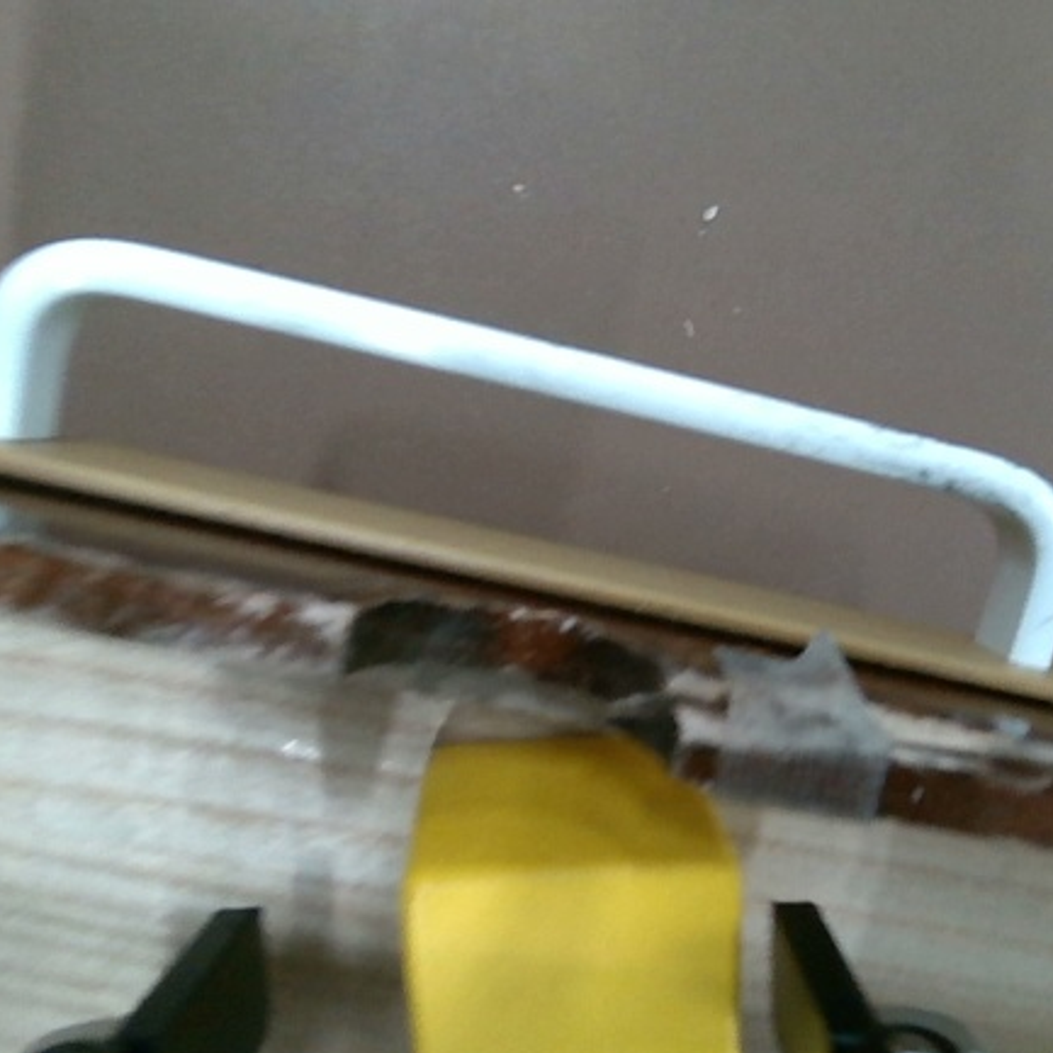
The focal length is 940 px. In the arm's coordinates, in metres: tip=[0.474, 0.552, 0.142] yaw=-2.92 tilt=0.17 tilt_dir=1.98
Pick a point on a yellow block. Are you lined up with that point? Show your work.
Yellow block: at (565, 937)
Where the gripper would land: (519, 930)
Offset right in the image ≈ 0.007 m
Offset up in the image ≈ 0.019 m
Image right, in the arm's axes = (cos(yaw), sin(yaw)) = (cos(-2.92), sin(-2.92)) = (-0.976, -0.220)
Image up, in the arm's axes = (-sin(yaw), cos(yaw)) = (0.220, -0.976)
Move = offset right × image right + offset up × image up = 0.007 × (-0.976, -0.220) + 0.019 × (0.220, -0.976) = (-0.003, -0.020) m
Goal = tip + move = (0.474, 0.552) + (-0.003, -0.020) = (0.471, 0.532) m
Distance to move = √((-0.003)² + (-0.020)²) = 0.02022 m
Lined up (within 0.02 m)? 0.02022 ≥ 0.02, so no
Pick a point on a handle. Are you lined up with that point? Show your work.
Handle: at (526, 365)
Where the gripper would land: (519, 930)
Offset right in the image ≈ 0.003 m
Offset up in the image ≈ 0.096 m
Image right, in the arm's axes = (cos(yaw), sin(yaw)) = (cos(-2.92), sin(-2.92)) = (-0.976, -0.220)
Image up, in the arm's axes = (-sin(yaw), cos(yaw)) = (0.220, -0.976)
Move = offset right × image right + offset up × image up = 0.003 × (-0.976, -0.220) + 0.096 × (0.220, -0.976) = (0.018, -0.094) m
Goal = tip + move = (0.474, 0.552) + (0.018, -0.094) = (0.492, 0.458) m
Distance to move = √(0.018² + (-0.094)²) = 0.096 m
Lined up (within 0.02 m)? 0.096 ≥ 0.02, so no
